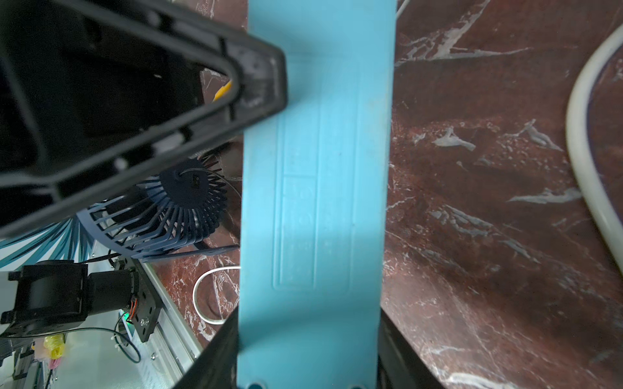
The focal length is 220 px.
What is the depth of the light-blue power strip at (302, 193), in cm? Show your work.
True size ≈ 4.9 cm
Endpoints: (243, 191), (386, 196)
Apparent size = √((386 - 243)² + (196 - 191)²) = 143 px
Distance from the camera = focal length · true size / apparent size = 220 · 4.9 / 143 = 7.5 cm
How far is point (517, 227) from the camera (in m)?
0.13
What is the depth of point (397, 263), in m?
0.17
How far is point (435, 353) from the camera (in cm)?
14.8
